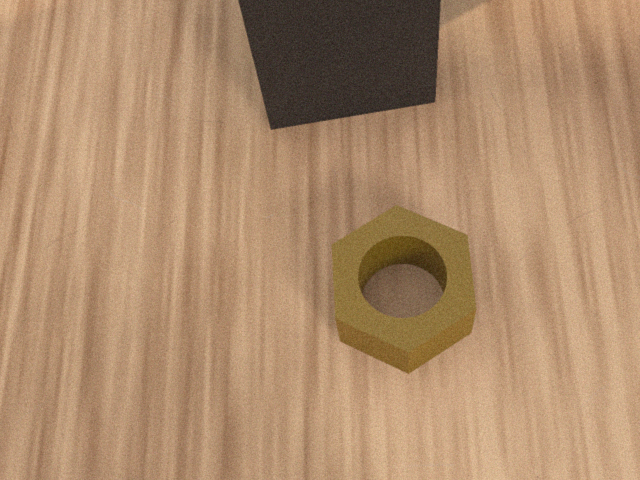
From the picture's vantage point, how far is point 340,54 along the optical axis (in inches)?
10.72

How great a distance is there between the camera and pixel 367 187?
11.53 inches

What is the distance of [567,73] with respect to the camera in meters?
0.30

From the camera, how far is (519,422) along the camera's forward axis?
0.847 feet

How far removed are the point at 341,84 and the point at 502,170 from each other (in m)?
0.06

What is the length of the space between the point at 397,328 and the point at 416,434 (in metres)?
0.03

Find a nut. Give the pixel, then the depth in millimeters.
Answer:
(410, 248), 270 millimeters

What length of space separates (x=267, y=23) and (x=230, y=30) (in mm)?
72

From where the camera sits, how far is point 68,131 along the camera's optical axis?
0.31 metres

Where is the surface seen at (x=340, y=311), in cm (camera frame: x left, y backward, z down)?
(-0.6, -25.5, 2.0)

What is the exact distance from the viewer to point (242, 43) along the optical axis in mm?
320

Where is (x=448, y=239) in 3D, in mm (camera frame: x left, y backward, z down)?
(-36, -261, 0)

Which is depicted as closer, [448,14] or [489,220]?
[489,220]

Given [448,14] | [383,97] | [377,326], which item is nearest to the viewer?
[377,326]

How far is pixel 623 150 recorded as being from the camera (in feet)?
0.95

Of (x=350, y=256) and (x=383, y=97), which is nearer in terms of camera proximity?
(x=350, y=256)

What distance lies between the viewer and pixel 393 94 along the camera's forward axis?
0.29 metres

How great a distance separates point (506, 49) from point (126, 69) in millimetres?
130
